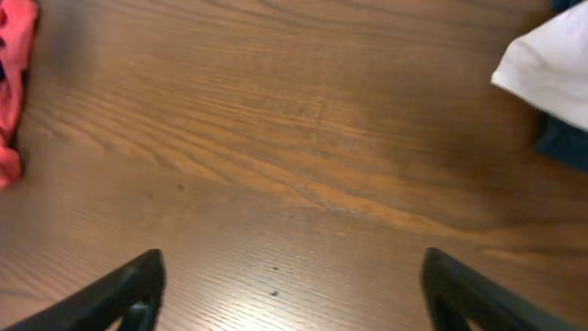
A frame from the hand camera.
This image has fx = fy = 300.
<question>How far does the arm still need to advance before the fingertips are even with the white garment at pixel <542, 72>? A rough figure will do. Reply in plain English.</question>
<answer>7in in the pointing direction.</answer>
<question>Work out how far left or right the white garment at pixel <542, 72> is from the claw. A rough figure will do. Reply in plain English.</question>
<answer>It comes to 8in to the right.</answer>
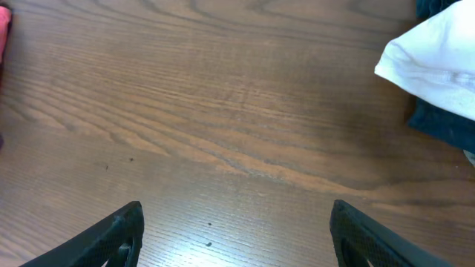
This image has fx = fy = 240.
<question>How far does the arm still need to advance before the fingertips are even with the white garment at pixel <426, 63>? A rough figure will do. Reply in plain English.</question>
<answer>7in in the pointing direction.</answer>
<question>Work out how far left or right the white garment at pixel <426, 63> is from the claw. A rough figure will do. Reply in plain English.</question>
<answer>It comes to 7in to the right.</answer>
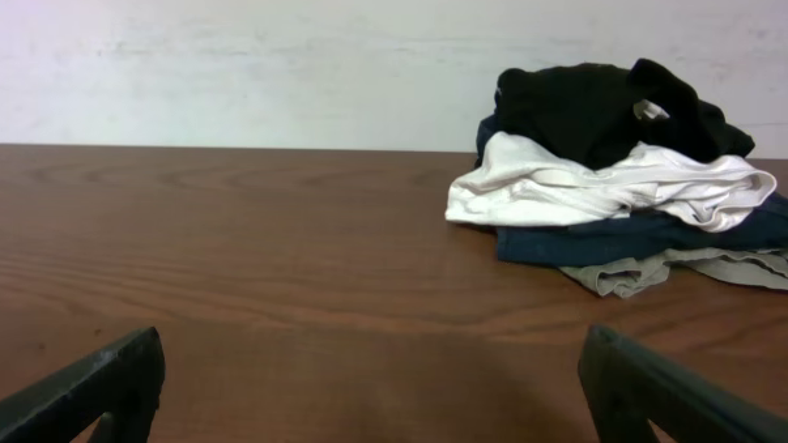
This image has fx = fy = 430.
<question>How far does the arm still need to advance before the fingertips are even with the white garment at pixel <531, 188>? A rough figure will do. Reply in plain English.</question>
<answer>11in in the pointing direction.</answer>
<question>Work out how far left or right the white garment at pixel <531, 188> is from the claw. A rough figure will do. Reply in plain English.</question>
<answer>It comes to 6in to the right.</answer>
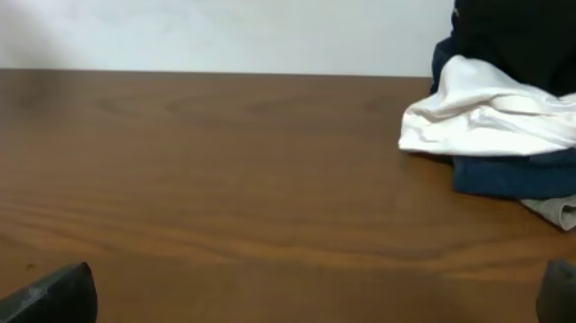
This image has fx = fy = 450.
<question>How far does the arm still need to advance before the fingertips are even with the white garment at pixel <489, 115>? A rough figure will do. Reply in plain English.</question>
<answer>11in in the pointing direction.</answer>
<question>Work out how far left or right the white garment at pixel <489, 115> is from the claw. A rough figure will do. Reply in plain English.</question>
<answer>It comes to 6in to the right.</answer>
